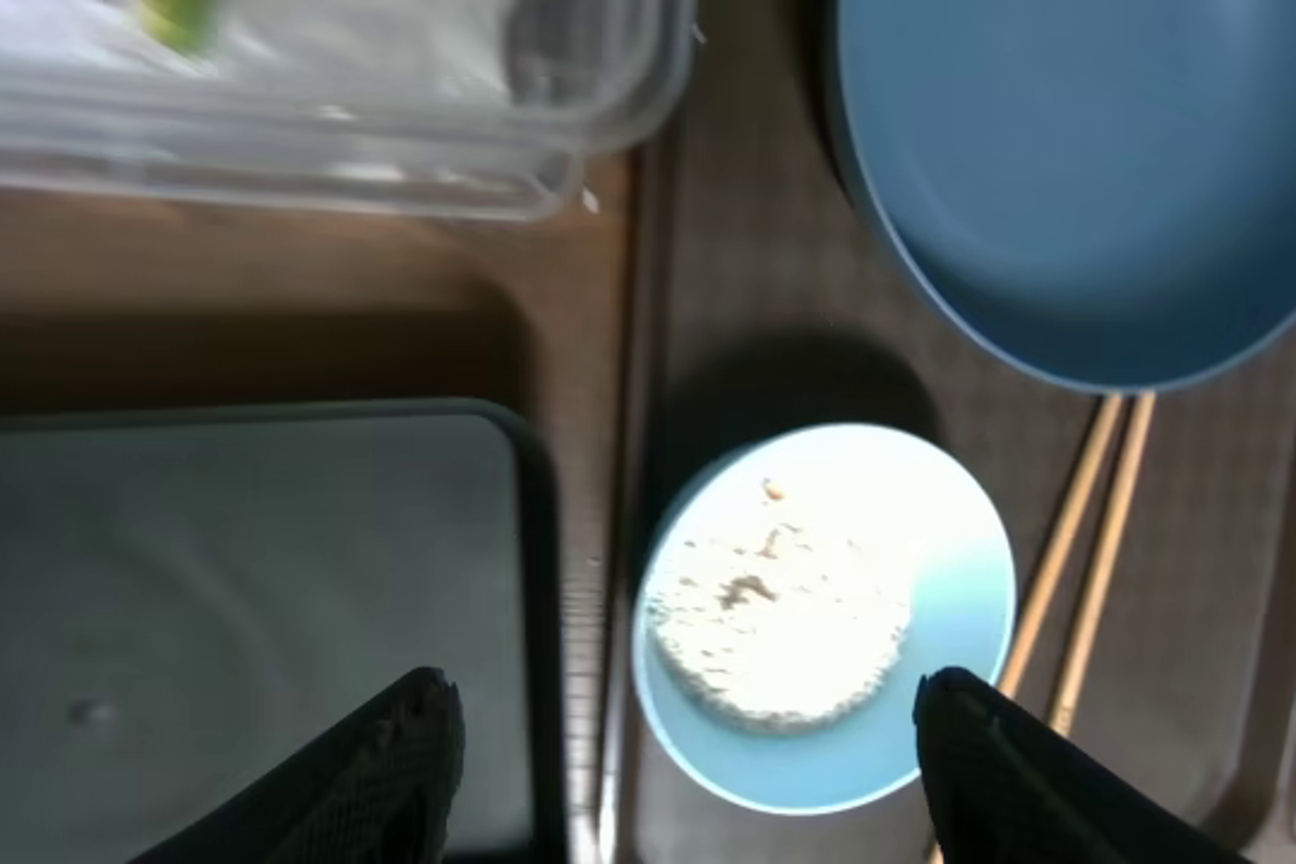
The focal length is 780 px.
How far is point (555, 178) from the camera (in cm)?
23.3
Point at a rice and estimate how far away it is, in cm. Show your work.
Location: (778, 603)
Edges: (689, 692), (859, 540)
Apparent size = √((859 - 689)² + (692 - 540)²) = 228 px
Real size ≈ 7.6 cm
Distance from the camera = focal length · real size / apparent size = 780 · 7.6 / 228 = 26.0 cm
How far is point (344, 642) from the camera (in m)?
0.24
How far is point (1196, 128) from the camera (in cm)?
28.3
